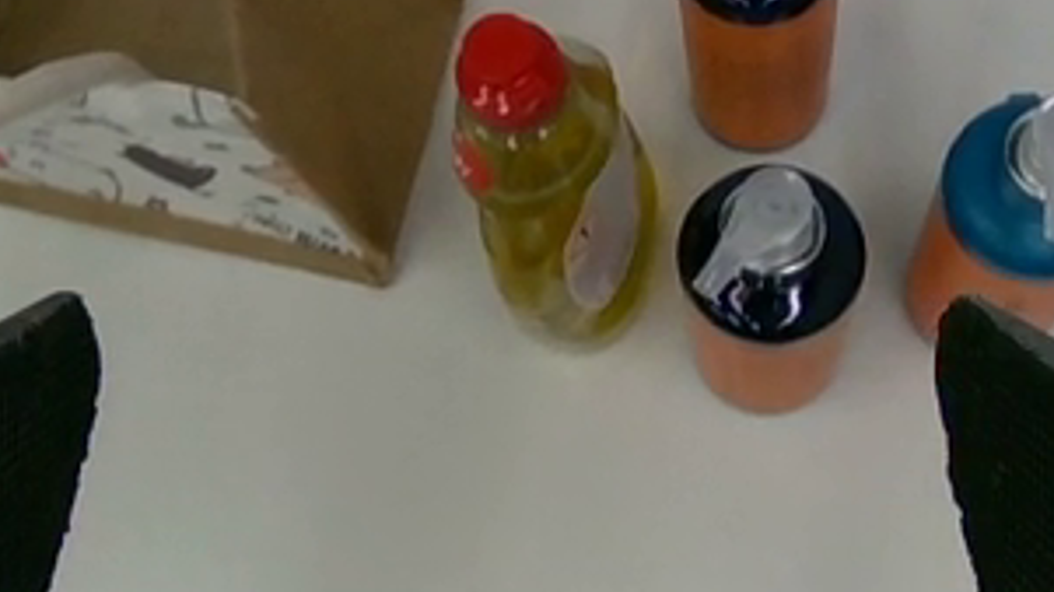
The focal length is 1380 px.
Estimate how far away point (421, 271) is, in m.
0.564
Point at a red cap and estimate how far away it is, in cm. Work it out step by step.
Position in the image: (509, 61)
Opposite edges: (511, 15), (511, 127)
Span in the image = 127 - 15 = 112 px
Real span ≈ 3.0 cm
Depth = focal length * real span / span in the image = 1380 * 3.0 / 112 = 37.0 cm
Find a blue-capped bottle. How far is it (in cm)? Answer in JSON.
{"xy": [1038, 197], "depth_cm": 38.3}
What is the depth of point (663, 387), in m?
0.533
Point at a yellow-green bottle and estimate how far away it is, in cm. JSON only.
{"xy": [548, 148], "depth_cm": 39.1}
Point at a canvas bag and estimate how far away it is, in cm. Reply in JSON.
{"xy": [96, 5], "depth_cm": 62.4}
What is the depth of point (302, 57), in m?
0.474
